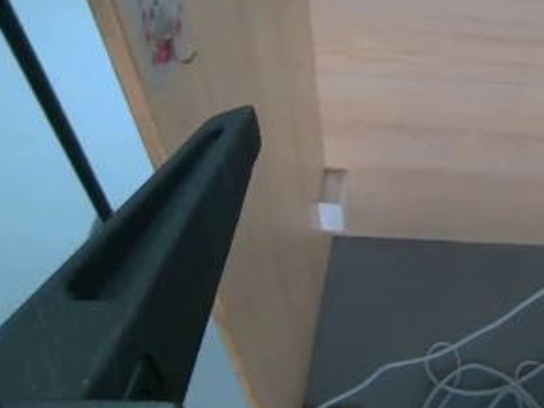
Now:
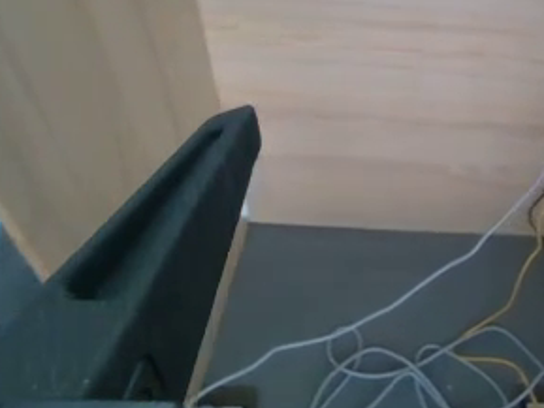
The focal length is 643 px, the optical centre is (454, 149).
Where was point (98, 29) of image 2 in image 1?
[258, 55]
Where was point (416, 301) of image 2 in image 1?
[510, 316]
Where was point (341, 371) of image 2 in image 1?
[442, 388]
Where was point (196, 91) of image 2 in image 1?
[306, 106]
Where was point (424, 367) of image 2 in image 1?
[525, 384]
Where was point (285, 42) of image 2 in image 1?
[396, 58]
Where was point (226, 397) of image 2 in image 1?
out of view
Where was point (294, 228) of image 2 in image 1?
[380, 242]
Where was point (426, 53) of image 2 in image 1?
[538, 68]
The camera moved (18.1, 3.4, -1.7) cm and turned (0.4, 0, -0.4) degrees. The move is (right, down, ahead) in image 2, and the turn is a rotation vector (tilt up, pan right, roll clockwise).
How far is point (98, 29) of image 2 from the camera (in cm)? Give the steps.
Same point in image 1: (258, 55)
Lens distortion: small
Corrected for the turn = (258, 55) rotated by (-0.4, 0, 0.4) degrees = (259, 58)
Parallax in x = 259 − 98 = 161 px
Pixels from centre = 259 − 454 = -195 px
Depth = (focal length × move right − pixels from centre × move ahead) ÷ parallax = (643 × 18.1 − (-195) × (-1.7)) ÷ 161 = (11638.3 − 331.5) ÷ 161 = 11306.8 ÷ 161 = 70.2 cm
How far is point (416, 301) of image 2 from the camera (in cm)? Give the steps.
Same point in image 1: (510, 316)
Lens distortion: small
Corrected for the turn = (510, 316) rotated by (-0.4, 0, 0.4) degrees = (509, 321)
Parallax in x = 509 − 416 = 93 px
Pixels from centre = 509 − 454 = 55 px
Depth = (focal length × move right − pixels from centre × move ahead) ÷ parallax = (643 × 18.1 − 55 × (-1.7)) ÷ 93 = (11638.3 − (-93.5)) ÷ 93 = 11731.8 ÷ 93 = 126.1 cm
